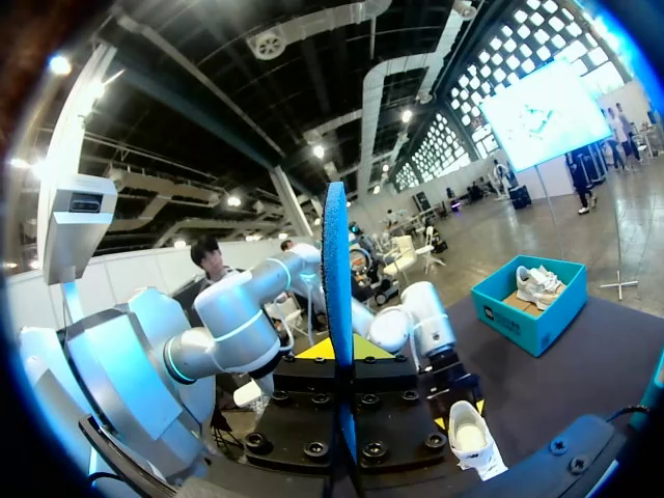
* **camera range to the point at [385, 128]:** 6.649 meters.
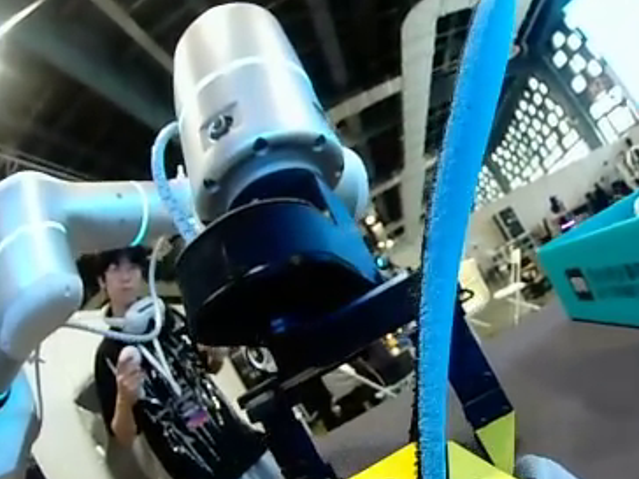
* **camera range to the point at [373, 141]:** 7.394 meters.
